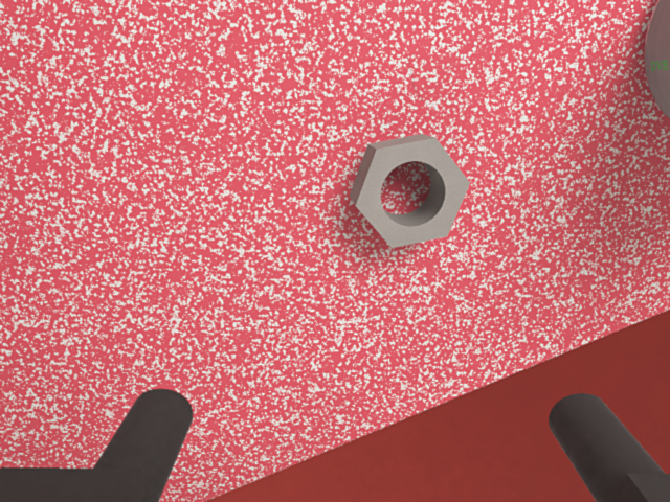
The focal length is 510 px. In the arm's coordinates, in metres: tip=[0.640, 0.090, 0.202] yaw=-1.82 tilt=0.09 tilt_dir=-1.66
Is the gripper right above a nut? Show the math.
Nut: at (436, 203)
Where the gripper would land: (329, 263)
Offset right in the image ~ 0.041 m
Offset up in the image ~ 0.029 m
Image right, in the arm's axes = (cos(yaw), sin(yaw)) = (cos(-1.82), sin(-1.82)) = (-0.247, -0.969)
Image up, in the arm's axes = (-sin(yaw), cos(yaw)) = (0.969, -0.247)
Move = offset right * image right + offset up * image up = 0.041 * (-0.247, -0.969) + 0.029 * (0.969, -0.247) = (0.018, -0.047) m
New position = tip + move = (0.640, 0.090) + (0.018, -0.047) = (0.658, 0.043) m
Length of the move = sqrt(0.018**2 + (-0.047)**2) = 0.050 m
Lined up (within 0.02 m)? 0.050 >= 0.02, so no
